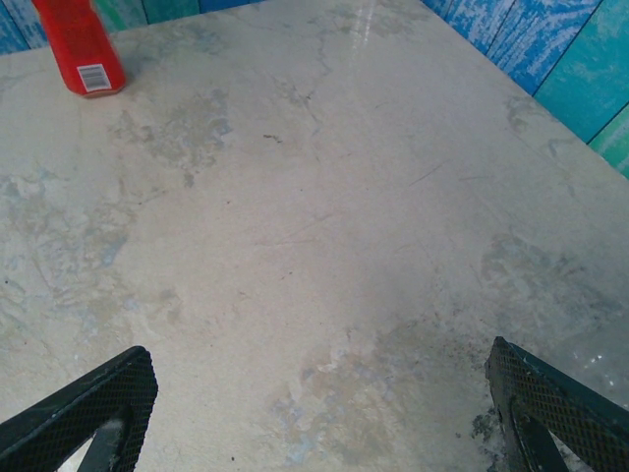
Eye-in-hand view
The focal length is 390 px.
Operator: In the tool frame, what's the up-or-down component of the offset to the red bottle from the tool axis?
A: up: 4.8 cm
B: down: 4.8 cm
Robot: A
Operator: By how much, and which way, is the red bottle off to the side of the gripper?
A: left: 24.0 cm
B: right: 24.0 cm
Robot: A
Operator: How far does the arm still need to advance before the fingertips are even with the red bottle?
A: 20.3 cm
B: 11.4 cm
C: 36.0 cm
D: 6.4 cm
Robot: C
